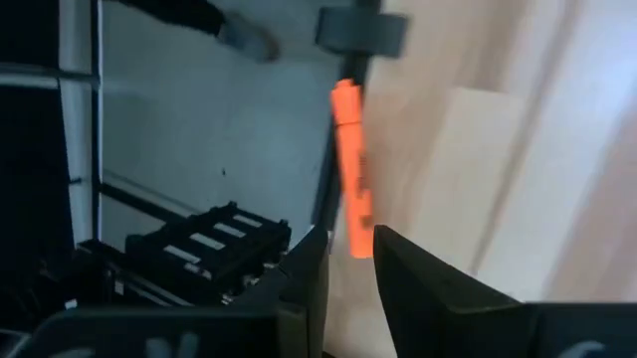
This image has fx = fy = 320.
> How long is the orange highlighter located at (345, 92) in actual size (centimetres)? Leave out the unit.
12.3
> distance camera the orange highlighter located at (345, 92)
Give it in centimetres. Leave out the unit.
21.2
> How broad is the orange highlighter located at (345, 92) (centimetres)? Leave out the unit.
1.7
